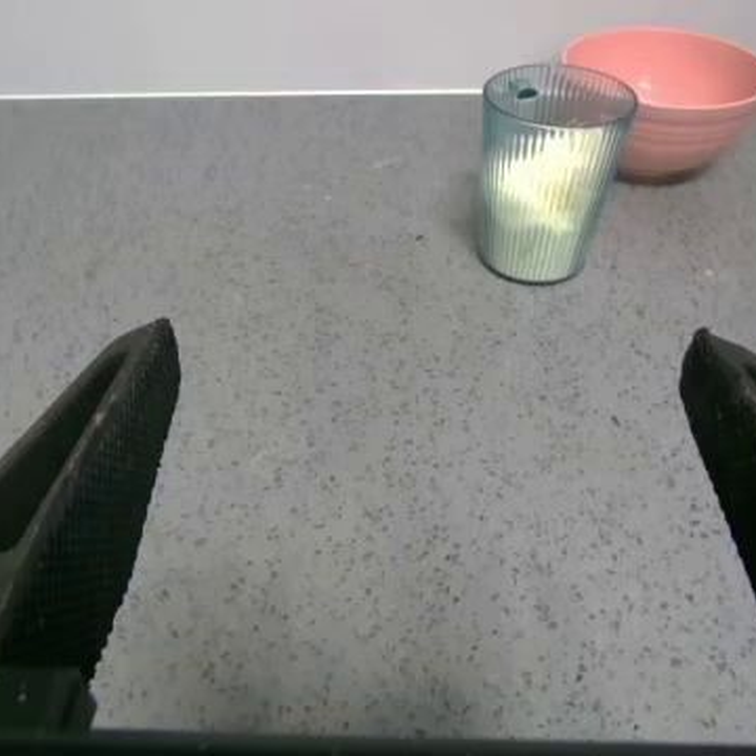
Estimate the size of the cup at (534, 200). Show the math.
True size ≈ 13.1 cm
Opposite edges: (514, 281), (568, 65)
Apparent size = √((568 − 514)² + (281 − 65)²) = 223 px
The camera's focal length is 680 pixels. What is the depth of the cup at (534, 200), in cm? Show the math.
Distance = focal length × true size ÷ apparent size = 680 × 13.1 ÷ 223 = 39.9 cm
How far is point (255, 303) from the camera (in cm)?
42.1
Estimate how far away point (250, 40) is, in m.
0.606
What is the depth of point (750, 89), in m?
0.487
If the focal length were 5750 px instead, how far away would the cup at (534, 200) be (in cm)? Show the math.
Distance = focal length × true size ÷ apparent size = 5750 × 13.1 ÷ 223 = 337.8 cm
